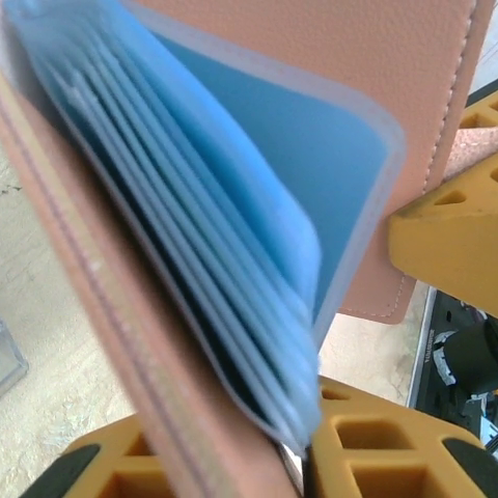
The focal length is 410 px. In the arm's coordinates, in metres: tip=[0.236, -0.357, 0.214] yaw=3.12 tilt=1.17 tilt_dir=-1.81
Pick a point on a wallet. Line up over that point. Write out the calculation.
Wallet: at (375, 51)
Going straight down, the gripper lands at: (108, 489)
Error right in the image ≈ -0.012 m (measured in the arm's xy plane; from this camera angle, the point appears right of the landing spot)
Error up in the image ≈ 0.039 m
Image right, in the arm's axes = (cos(yaw), sin(yaw)) = (cos(3.12), sin(3.12)) = (-1.000, 0.022)
Image up, in the arm's axes = (-sin(yaw), cos(yaw)) = (-0.022, -1.000)
Move = error right * image right + error up * image up = -0.012 * (-1.000, 0.022) + 0.039 * (-0.022, -1.000) = (0.011, -0.039) m
Target = tip + move = (0.236, -0.357) + (0.011, -0.039) = (0.247, -0.396) m
Distance to move = sqrt(0.011^2 + (-0.039)^2) = 0.041 m
Already lined up (within 0.02 m)? 0.041 >= 0.02, so no
